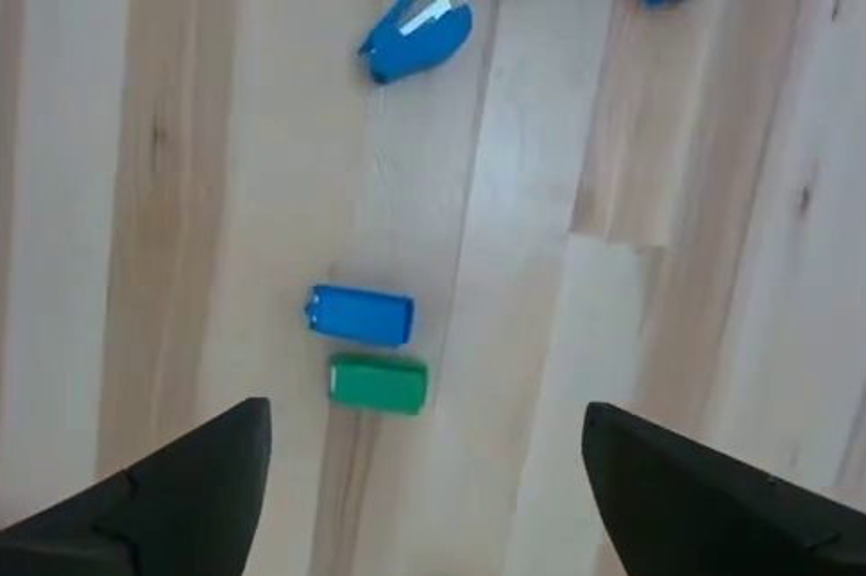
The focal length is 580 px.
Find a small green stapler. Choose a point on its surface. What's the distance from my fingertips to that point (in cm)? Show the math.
Where the fingertips would meet: pixel (431, 423), depth ≈ 10.9 cm
Small green stapler: pixel (378, 383), depth ≈ 21.7 cm
Ahead = object depth - fingertip depth = 21.7 - 10.9 = 10.8 cm
Right of the fingertips ≈ -0.9 cm
Down from the fingertips ≈ 0.4 cm
Distance = √(ahead² + right² + down²) = √(10.8² + (-0.9)² + 0.4²) = 10.8 cm
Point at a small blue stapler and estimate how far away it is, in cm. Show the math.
Location: (360, 313)
Edges: (305, 308), (412, 324)
Size in the image = √((412 - 305)² + (324 - 308)²) = 108 px
True size ≈ 4.1 cm
Depth = focal length × true size / size in the image = 580 × 4.1 / 108 = 22.0 cm
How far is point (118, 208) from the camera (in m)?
0.21
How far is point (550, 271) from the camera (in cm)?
23.8
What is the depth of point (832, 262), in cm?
25.2
